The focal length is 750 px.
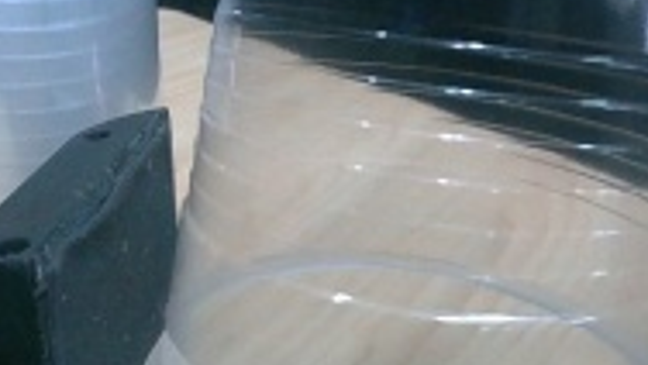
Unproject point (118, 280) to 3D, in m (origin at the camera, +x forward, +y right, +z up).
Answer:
(0.080, -0.021, -0.010)

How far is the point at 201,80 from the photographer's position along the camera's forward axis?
51.1 cm

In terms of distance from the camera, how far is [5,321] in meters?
0.07

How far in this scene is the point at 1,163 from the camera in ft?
0.46

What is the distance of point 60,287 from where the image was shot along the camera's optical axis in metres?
0.07

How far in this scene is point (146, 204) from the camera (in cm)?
8.7

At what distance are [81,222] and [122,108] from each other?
0.08 m

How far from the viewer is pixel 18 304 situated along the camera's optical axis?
67 millimetres

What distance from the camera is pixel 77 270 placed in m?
0.07

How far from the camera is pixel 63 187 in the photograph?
0.266 feet

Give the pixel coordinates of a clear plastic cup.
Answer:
(432, 204)

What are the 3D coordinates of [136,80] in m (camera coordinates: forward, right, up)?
(0.151, -0.037, 0.021)
